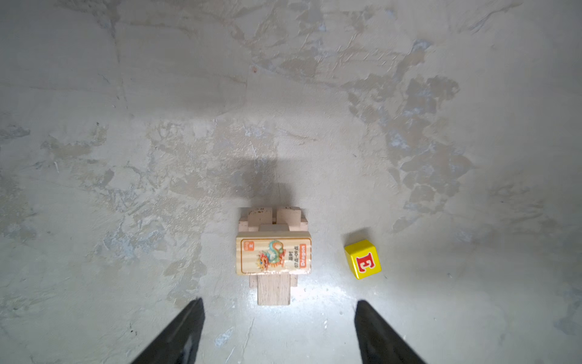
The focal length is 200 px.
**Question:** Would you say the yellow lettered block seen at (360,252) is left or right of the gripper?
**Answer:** Going by the photo, right.

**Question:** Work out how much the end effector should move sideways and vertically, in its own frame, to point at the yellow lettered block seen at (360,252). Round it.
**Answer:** Shift 4 inches right and 3 inches down.

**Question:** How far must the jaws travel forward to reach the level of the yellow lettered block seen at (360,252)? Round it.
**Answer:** Around 4 inches forward.

